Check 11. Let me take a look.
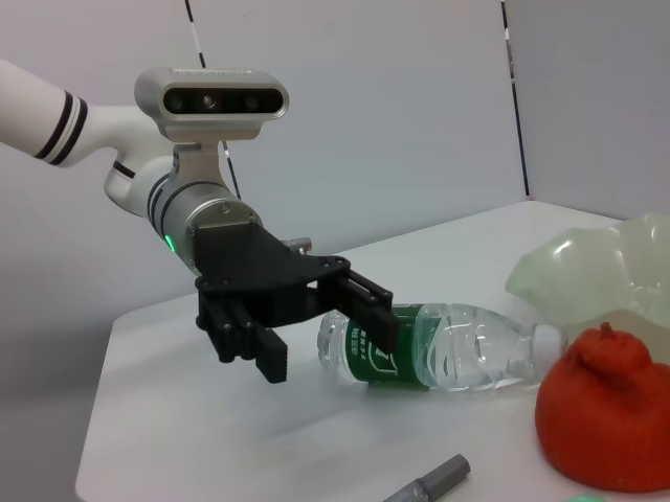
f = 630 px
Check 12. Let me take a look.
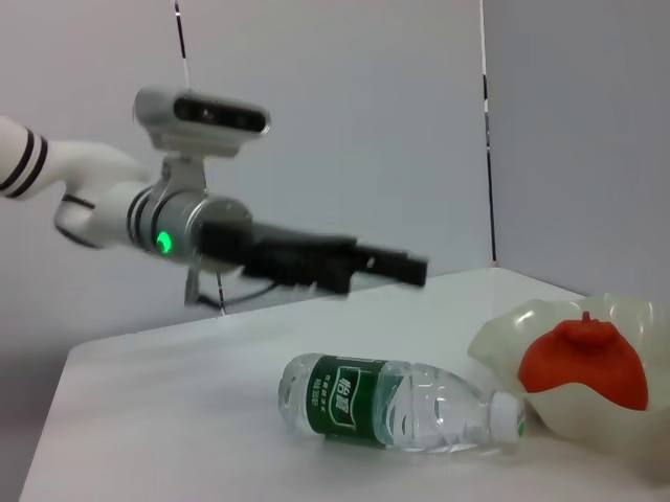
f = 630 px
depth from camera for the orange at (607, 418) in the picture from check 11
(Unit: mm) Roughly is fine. approx. 319 millimeters
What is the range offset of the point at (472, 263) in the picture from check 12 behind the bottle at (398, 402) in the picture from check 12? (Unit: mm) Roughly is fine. approx. 498 millimeters
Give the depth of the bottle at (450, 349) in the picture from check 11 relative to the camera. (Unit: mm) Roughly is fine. approx. 438 millimeters
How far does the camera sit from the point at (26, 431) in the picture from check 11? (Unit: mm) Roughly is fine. approx. 838 millimeters
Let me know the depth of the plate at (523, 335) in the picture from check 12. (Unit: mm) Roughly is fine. approx. 550 millimeters
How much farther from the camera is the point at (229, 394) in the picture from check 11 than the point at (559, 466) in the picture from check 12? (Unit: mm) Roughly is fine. 105 millimeters
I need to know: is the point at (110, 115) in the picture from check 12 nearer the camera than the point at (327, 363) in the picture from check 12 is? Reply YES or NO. NO
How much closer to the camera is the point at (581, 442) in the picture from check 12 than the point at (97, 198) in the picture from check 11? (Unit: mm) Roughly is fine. 356 millimeters
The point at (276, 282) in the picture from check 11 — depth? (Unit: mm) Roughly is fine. approx. 355 millimeters
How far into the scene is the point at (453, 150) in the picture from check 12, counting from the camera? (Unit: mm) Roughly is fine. approx. 898 millimeters
